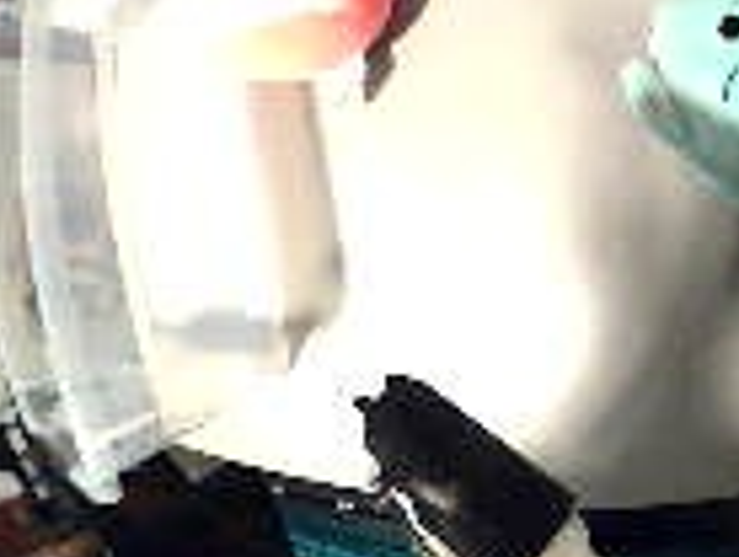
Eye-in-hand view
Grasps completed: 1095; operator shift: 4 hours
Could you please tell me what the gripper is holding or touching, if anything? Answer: It's too blurry and overexposed to tell.
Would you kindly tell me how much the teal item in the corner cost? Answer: I can't tell its price from the photo.
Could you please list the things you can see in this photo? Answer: A white surface, a black object, a teal item, a red-orange item and clear plastic-like strips.
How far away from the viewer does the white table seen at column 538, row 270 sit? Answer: 0.213 metres.
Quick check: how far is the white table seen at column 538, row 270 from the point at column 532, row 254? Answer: 0.009 metres.
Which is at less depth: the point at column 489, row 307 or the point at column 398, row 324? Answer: The point at column 489, row 307.
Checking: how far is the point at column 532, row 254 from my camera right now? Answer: 0.213 metres.
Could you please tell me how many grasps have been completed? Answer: 1095 grasps.
